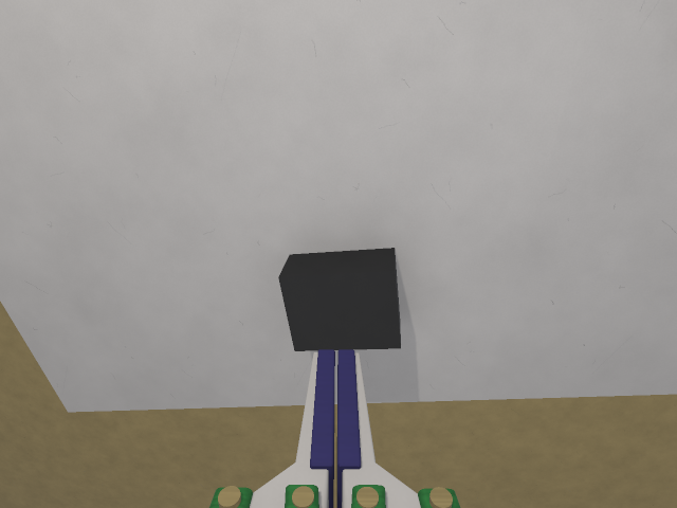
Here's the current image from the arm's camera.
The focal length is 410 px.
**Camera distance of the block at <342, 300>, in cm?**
25 centimetres

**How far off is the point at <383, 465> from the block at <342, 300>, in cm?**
123 centimetres

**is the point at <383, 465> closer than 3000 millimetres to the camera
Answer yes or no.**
yes

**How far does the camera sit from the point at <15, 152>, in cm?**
26 centimetres

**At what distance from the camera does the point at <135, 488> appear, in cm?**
151 centimetres

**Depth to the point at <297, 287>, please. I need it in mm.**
248 millimetres

